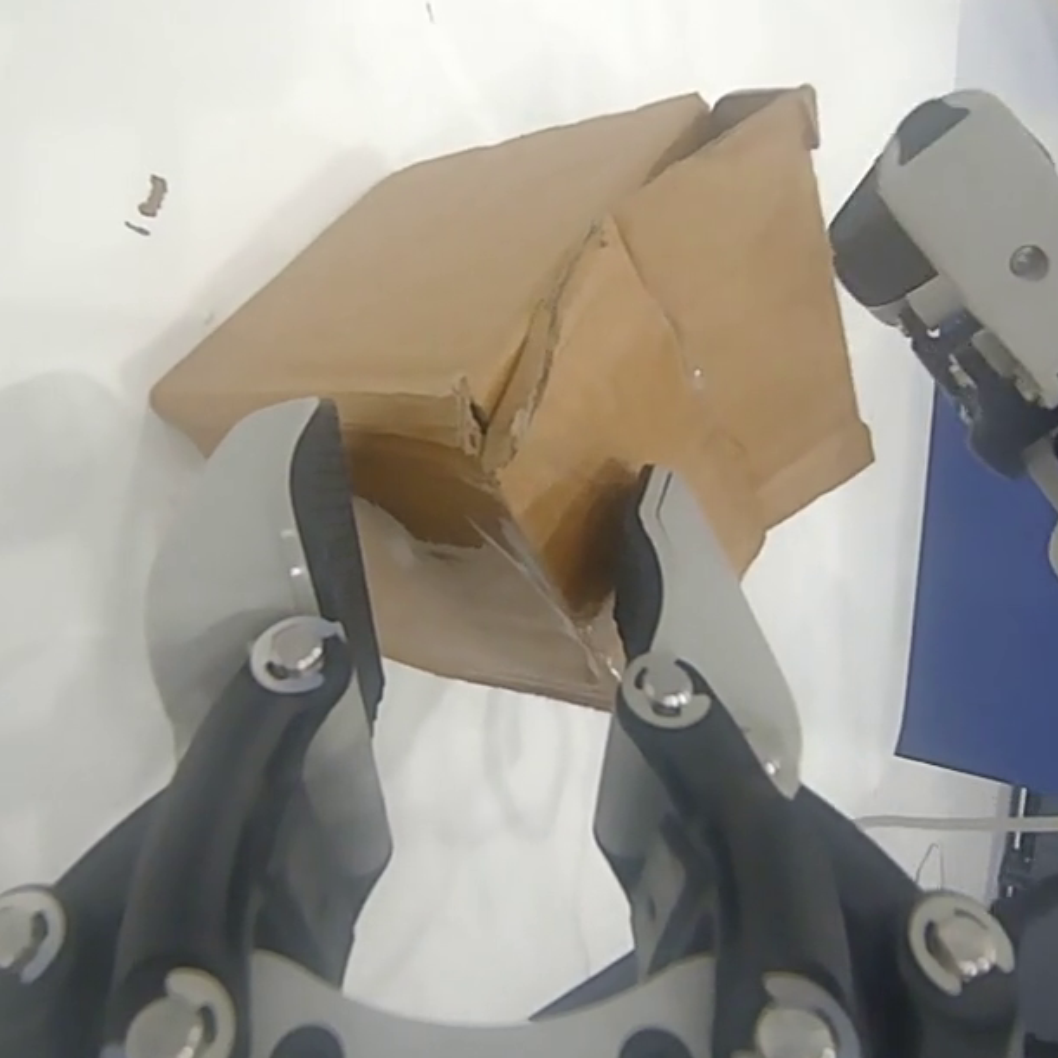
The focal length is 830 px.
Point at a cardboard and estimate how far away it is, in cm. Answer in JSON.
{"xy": [534, 321], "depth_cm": 11.5}
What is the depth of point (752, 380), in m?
0.150
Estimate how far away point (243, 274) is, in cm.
16.4
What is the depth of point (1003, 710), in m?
0.533
